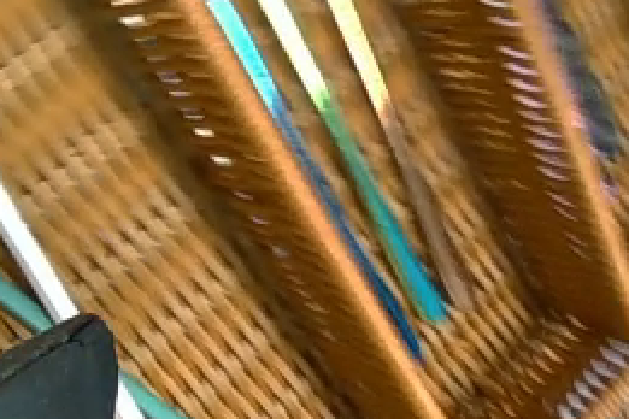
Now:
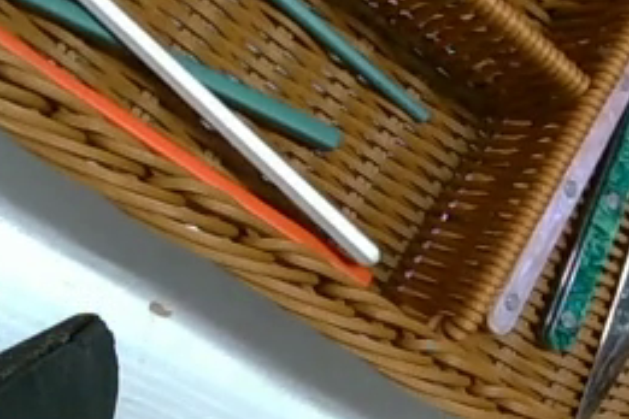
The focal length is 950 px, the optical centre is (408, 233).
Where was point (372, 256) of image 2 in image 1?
out of view
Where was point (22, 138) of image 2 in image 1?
out of view
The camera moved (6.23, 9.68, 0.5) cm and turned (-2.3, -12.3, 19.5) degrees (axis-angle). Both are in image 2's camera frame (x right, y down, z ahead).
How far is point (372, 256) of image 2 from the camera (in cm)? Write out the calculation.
In image 1: out of view, so can't triangulate
Depth ≈ 29.8 cm
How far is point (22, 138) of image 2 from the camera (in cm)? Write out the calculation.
In image 1: out of view, so can't triangulate
Depth ≈ 21.5 cm
